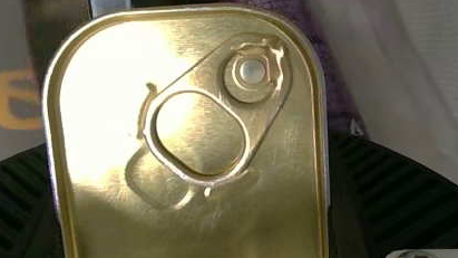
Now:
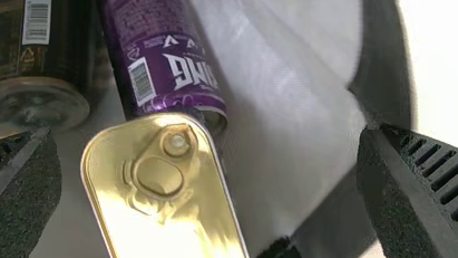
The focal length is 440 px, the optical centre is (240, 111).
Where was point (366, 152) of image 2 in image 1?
on the gripper
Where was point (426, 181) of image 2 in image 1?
on the gripper
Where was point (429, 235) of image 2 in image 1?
on the gripper
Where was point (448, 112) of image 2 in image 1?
out of view
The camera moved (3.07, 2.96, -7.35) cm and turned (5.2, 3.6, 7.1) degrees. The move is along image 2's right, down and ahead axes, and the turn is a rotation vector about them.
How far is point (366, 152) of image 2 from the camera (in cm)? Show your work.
In image 1: it moves with the camera, so can't triangulate
Estimated depth ≈ 11.0 cm
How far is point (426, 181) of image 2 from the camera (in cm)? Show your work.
In image 1: it moves with the camera, so can't triangulate
Estimated depth ≈ 8.9 cm
